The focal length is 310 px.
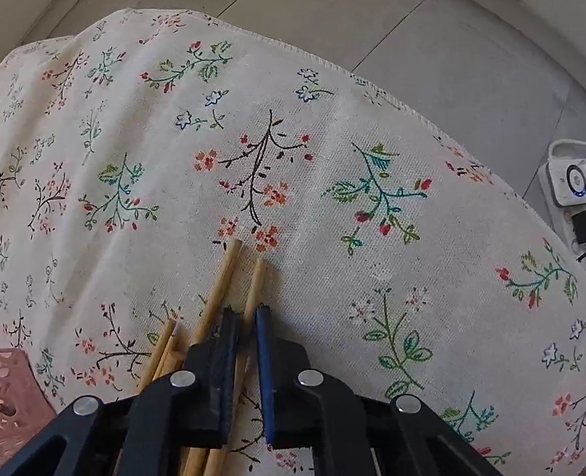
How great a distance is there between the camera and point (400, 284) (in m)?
0.11

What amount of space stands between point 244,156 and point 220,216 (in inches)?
1.11

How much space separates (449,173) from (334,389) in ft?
0.30

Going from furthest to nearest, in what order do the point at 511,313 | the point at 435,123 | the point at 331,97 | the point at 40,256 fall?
the point at 435,123
the point at 40,256
the point at 331,97
the point at 511,313

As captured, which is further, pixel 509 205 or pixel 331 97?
pixel 331 97

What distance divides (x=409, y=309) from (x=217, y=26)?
0.585 ft

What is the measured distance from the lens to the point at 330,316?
0.12 meters

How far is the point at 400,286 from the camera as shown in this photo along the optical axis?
11.2 cm

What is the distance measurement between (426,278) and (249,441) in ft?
0.33

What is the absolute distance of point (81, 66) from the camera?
6.96 inches

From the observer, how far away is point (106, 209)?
14.5cm

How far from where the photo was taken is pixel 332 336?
0.379 ft

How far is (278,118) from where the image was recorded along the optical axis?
0.428 ft

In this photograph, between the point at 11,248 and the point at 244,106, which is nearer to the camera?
the point at 244,106

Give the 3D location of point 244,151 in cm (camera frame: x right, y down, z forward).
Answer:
(-2.1, -3.8, 13.2)

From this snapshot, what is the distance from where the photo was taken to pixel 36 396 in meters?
0.14

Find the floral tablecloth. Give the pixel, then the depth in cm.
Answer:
[303, 160], 12.6 cm

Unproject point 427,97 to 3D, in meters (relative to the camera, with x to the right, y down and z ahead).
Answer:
(0.196, -0.196, 0.384)
